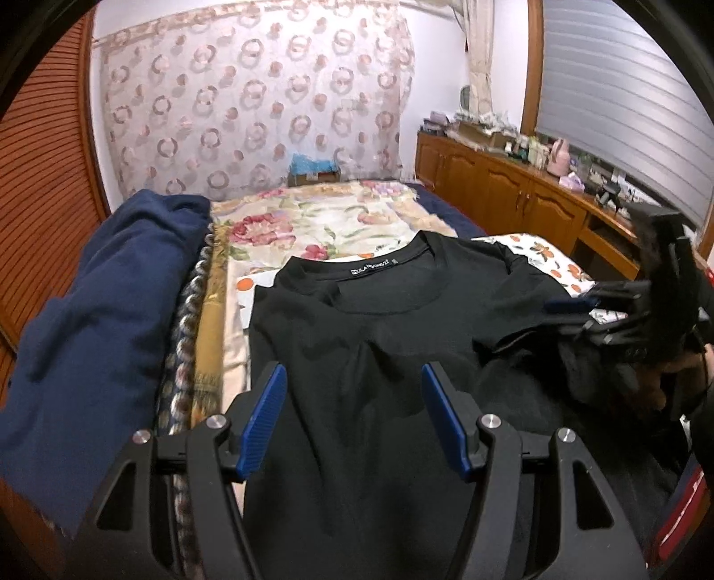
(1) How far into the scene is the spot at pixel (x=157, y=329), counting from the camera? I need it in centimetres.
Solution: About 12.8 cm
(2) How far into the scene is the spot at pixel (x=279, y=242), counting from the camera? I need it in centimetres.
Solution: About 90.6 cm
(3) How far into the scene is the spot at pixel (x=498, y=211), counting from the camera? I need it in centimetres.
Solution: About 144.9 cm
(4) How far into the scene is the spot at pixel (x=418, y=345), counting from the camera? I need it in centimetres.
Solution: About 23.8 cm
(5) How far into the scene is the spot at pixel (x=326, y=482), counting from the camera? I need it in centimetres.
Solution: About 14.7 cm
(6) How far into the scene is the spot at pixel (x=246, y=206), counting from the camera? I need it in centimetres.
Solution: About 112.5 cm
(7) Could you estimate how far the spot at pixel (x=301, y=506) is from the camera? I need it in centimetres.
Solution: About 12.9 cm
